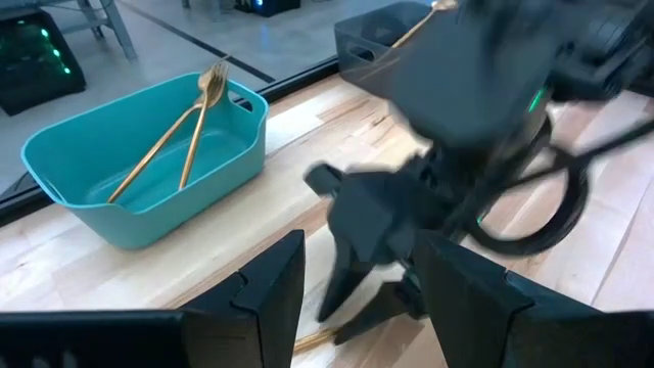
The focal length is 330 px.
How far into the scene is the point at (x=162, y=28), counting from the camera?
115.2in

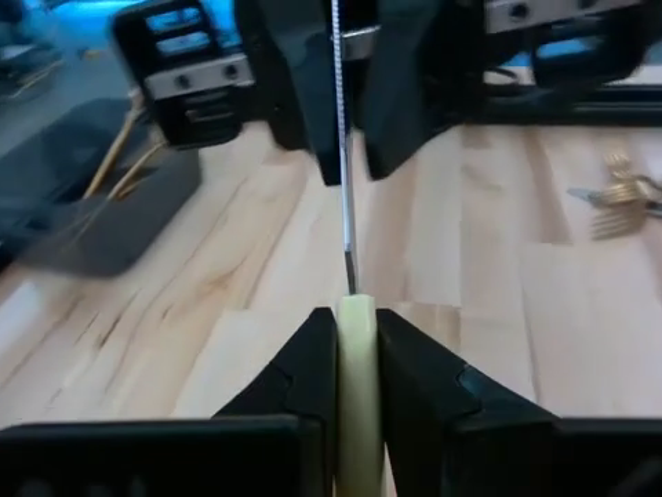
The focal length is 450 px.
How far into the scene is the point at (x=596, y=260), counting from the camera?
13.5in

